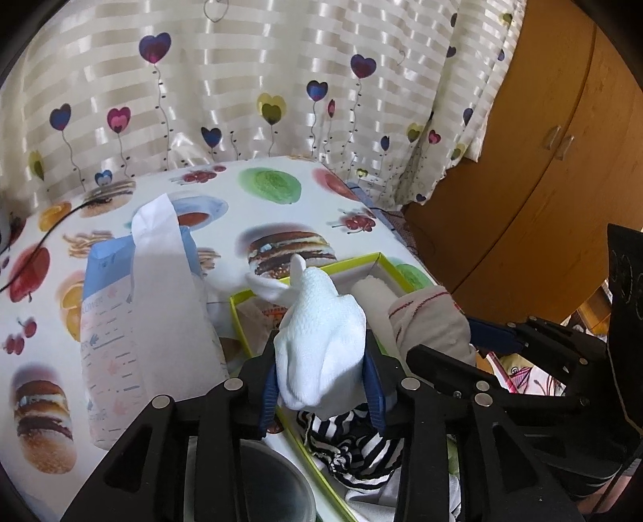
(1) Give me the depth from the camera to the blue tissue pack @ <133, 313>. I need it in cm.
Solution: Roughly 9.4 cm from the viewpoint.
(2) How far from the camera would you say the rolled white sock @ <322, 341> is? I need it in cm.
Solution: Its depth is about 9.5 cm.
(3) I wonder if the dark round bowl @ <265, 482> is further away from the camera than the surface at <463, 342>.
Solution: Nope.
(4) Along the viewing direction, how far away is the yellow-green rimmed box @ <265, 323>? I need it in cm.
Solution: 16.4 cm from the camera.
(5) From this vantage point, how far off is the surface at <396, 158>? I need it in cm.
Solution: 72.1 cm from the camera.
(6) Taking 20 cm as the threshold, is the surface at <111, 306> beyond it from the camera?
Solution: Nope.
